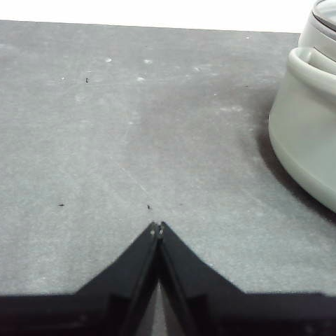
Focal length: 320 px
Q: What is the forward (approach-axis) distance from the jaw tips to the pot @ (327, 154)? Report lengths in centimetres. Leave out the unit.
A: 11.4
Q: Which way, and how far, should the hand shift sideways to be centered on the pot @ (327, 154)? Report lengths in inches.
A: right 5.0
